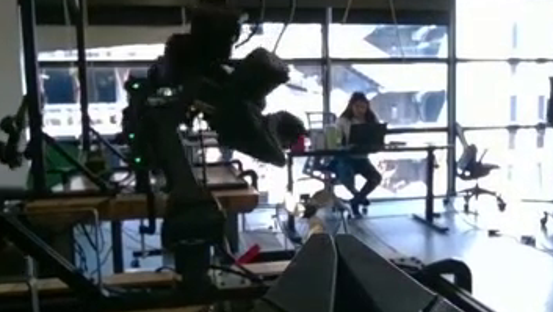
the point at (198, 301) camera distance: 0.8m.
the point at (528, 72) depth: 4.8m.
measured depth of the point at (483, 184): 4.9m.
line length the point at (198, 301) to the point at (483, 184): 4.7m.
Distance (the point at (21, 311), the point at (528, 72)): 5.1m.
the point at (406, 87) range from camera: 4.8m.
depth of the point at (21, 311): 0.7m.
